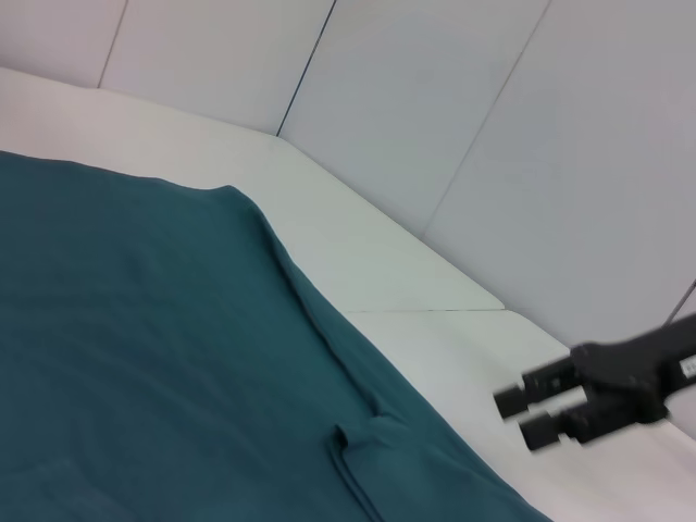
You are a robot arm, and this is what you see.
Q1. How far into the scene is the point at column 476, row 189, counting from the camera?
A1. 1018 mm.

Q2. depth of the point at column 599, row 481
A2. 593 mm.

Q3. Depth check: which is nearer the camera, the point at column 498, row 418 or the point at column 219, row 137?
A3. The point at column 498, row 418.

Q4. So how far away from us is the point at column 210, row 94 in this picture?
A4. 1157 mm.

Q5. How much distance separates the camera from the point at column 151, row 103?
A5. 1085 mm.

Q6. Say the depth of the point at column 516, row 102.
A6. 973 mm.

